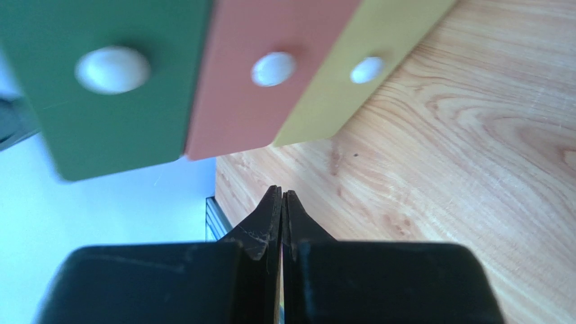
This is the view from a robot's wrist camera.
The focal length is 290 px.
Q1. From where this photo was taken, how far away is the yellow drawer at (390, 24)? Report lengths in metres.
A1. 0.16 metres

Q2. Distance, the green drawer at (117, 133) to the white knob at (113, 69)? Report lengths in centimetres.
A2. 5 centimetres

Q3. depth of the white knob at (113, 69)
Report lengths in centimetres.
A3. 11 centimetres

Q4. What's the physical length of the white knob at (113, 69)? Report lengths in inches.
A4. 1 inch

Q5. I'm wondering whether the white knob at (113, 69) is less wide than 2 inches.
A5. Yes

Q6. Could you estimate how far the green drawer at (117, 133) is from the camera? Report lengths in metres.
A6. 0.15 metres

